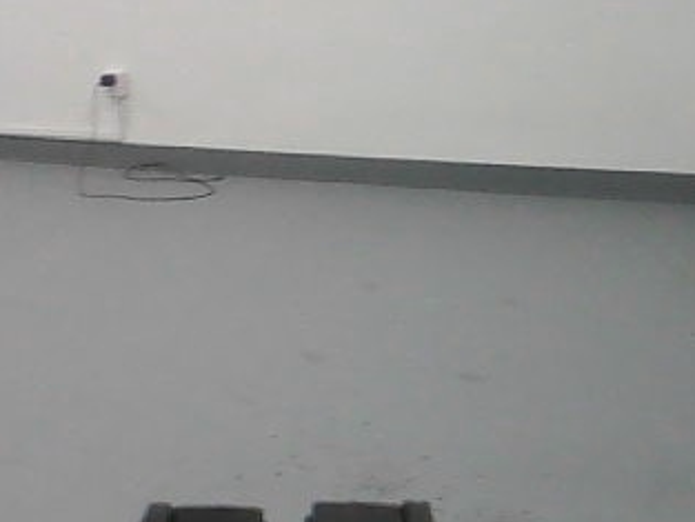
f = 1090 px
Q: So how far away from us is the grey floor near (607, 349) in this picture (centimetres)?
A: 239.6 centimetres
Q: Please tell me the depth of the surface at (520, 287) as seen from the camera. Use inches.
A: 107.8 inches
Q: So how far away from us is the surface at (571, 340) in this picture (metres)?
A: 2.446 metres
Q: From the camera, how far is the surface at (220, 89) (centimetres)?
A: 361.0 centimetres
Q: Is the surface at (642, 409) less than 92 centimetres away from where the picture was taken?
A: nope
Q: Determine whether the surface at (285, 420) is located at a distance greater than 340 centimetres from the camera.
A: nope
